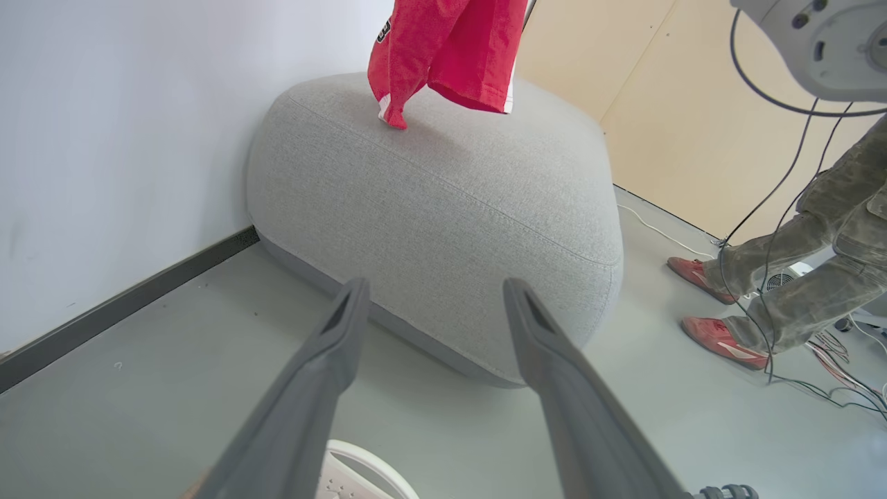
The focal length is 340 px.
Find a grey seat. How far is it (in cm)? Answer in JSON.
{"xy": [444, 201], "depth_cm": 42.2}
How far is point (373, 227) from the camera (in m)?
0.457
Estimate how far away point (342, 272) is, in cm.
52.1
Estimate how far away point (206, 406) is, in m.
0.437
